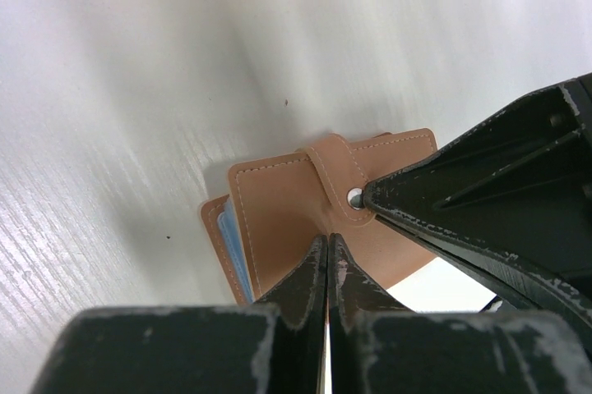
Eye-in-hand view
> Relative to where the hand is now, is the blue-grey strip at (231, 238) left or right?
left
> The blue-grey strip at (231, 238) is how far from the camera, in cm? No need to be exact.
14
